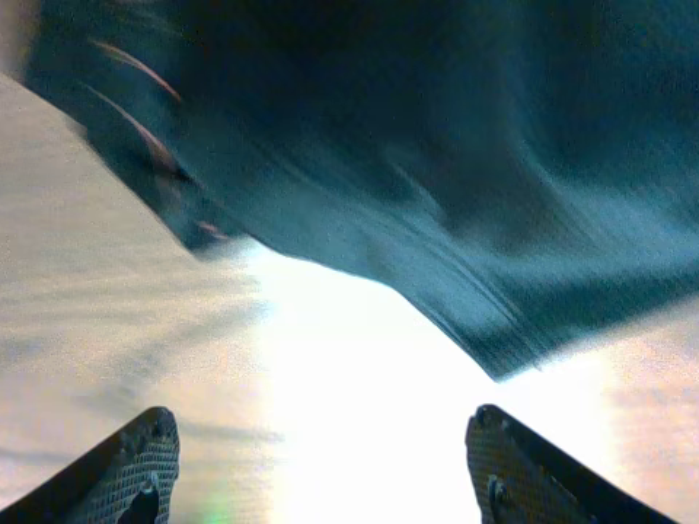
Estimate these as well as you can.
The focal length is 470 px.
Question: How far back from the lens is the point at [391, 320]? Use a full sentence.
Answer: The point at [391, 320] lies at roughly 0.160m from the camera.

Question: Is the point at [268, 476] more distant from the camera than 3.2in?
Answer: yes

